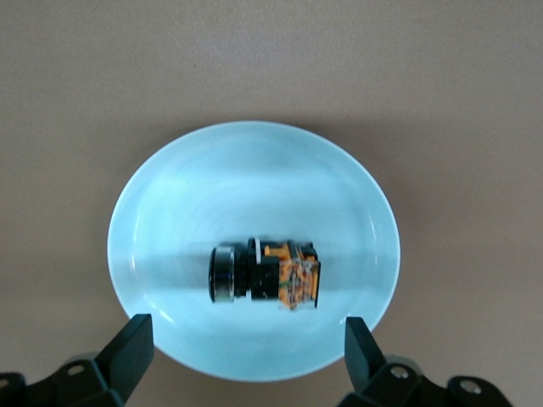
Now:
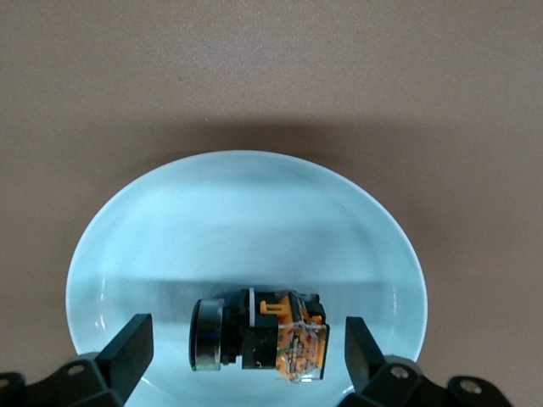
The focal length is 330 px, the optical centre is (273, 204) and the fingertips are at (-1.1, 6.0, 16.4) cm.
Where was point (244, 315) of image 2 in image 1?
[252, 255]
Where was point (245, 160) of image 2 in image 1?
[252, 130]
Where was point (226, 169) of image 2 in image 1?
[235, 138]
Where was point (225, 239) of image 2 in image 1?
[235, 197]
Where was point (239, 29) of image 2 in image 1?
[241, 24]
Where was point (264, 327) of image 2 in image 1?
[268, 264]
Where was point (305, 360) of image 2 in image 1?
[301, 292]
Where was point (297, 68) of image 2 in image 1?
[288, 54]
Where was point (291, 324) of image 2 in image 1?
[290, 261]
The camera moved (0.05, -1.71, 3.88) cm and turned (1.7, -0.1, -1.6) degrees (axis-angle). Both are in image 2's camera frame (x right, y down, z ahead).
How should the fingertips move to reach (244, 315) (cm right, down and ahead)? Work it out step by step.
Match in image 1: (252, 255)
Lens distortion: small
With the camera's turn undone = (252, 255) rotated by (-1.7, 0.1, 1.6) degrees = (251, 264)
Shift in y = 264 − 315 = -51 px
Pixels from centre = 264 − 204 = 60 px
Depth = (focal length × move down − pixels from centre × move ahead) ÷ shift = (330 × (-1.71) − 60 × 3.88) ÷ (-51) = (-564.3 − 232.8) ÷ (-51) = -797.1 ÷ (-51) = 15.6 cm
Right of the camera = (x − centre x) × depth ÷ focal length = (244 − 273) × 15.6 ÷ 330 = -1.4 cm
Down from the camera = (y − centre y) × depth ÷ focal length = (315 − 204) × 15.6 ÷ 330 = 5.2 cm
Offset = (right, down, depth) − fingertips = (-1.4, 5.2, 15.6) − (-1.1, 6.0, 16.4) = (-0.3, -0.8, -0.8) cm
Between the fingers? yes
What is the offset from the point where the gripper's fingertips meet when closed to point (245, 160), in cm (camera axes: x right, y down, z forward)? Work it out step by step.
Match in image 1: (252, 130)
Lens distortion: small
With the camera's turn undone = (252, 130) rotated by (-1.7, 0.1, 1.6) degrees = (255, 140)
Shift in y = 140 − 160 = -20 px
Pixels from centre = 140 − 204 = -64 px
Depth = (focal length × move down − pixels from centre × move ahead) ÷ shift = (330 × (-1.71) − (-64) × 3.88) ÷ (-20) = (-564.3 − (-248.32)) ÷ (-20) = -315.98 ÷ (-20) = 15.8 cm
Right of the camera = (x − centre x) × depth ÷ focal length = (245 − 273) × 15.8 ÷ 330 = -1.3 cm
Down from the camera = (y − centre y) × depth ÷ focal length = (160 − 204) × 15.8 ÷ 330 = -2.1 cm
Offset = (right, down, depth) − fingertips = (-1.3, -2.1, 15.8) − (-1.1, 6.0, 16.4) = (-0.2, -8.1, -0.6) cm
Between the fingers? no
